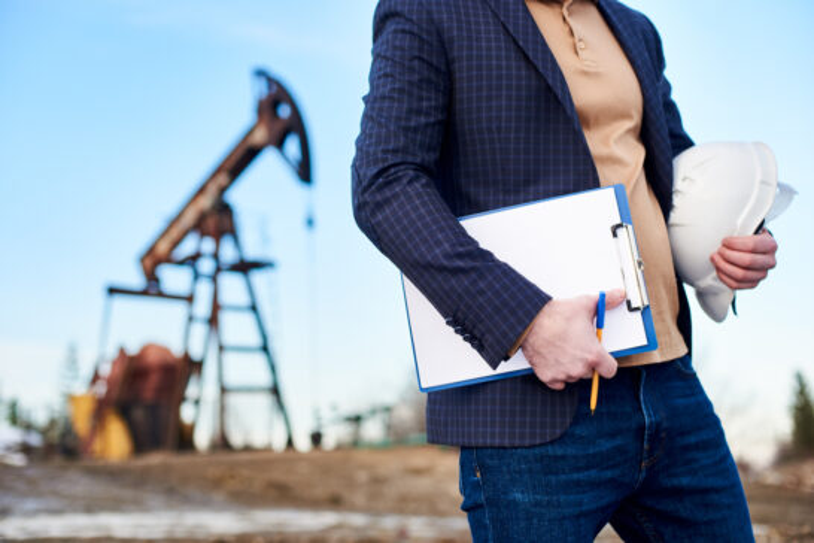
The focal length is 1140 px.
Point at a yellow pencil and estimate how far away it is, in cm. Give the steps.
Location: (600, 337)
Endpoints: (592, 413), (603, 293)
Apparent size = √((603 − 592)² + (413 − 293)²) = 121 px
Real size ≈ 14.8 cm
Distance from the camera = focal length × real size ÷ apparent size = 1140 × 14.8 ÷ 121 = 139.4 cm
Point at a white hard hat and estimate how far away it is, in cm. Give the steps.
Location: (719, 211)
Endpoints: (698, 302), (740, 143)
Apparent size = √((740 − 698)² + (302 − 143)²) = 164 px
Real size ≈ 24.0 cm
Distance from the camera = focal length × real size ÷ apparent size = 1140 × 24.0 ÷ 164 = 166.8 cm
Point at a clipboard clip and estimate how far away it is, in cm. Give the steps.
Location: (631, 266)
Endpoints: (620, 223), (640, 309)
Apparent size = √((640 − 620)² + (309 − 223)²) = 88 px
Real size ≈ 11.1 cm
Distance from the camera = focal length × real size ÷ apparent size = 1140 × 11.1 ÷ 88 = 143.8 cm
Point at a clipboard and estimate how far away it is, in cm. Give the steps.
Location: (553, 266)
Endpoints: (413, 352), (631, 230)
Apparent size = √((631 − 413)² + (352 − 230)²) = 250 px
Real size ≈ 32.1 cm
Distance from the camera = focal length × real size ÷ apparent size = 1140 × 32.1 ÷ 250 = 146.4 cm
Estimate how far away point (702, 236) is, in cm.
165.9
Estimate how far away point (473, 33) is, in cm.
157.4
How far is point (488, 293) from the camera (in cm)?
139.4
